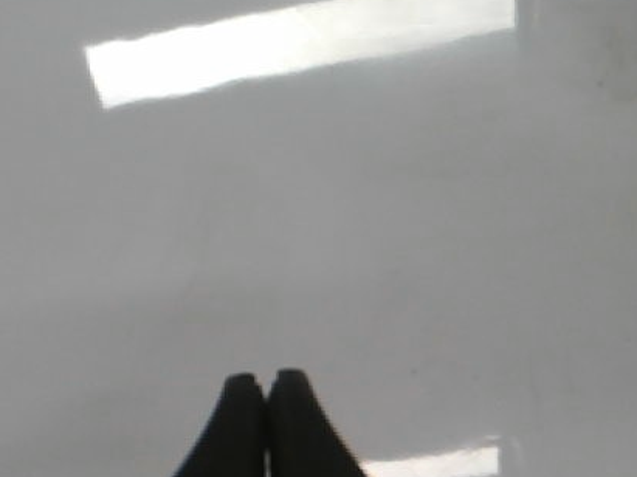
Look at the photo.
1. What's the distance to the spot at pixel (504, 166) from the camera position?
204 millimetres
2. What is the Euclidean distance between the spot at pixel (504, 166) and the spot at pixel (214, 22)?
89 millimetres
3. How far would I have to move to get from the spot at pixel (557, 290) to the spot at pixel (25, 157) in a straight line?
145 millimetres
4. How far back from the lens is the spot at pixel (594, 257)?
198 millimetres
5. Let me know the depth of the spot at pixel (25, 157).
204 millimetres
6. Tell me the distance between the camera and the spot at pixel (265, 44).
211 millimetres
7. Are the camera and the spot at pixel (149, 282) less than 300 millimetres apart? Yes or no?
yes
